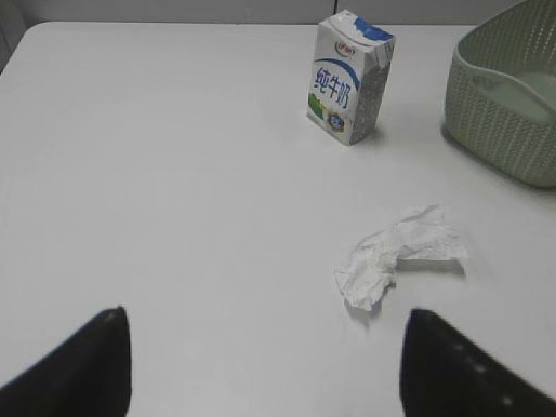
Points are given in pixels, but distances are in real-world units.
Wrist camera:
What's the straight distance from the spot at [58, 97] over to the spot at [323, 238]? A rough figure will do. About 34 cm apart.
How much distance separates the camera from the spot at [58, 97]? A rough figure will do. Approximately 58 cm.
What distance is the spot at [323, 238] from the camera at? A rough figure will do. That's 46 cm.
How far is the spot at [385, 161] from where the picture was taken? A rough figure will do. Depth: 52 cm.
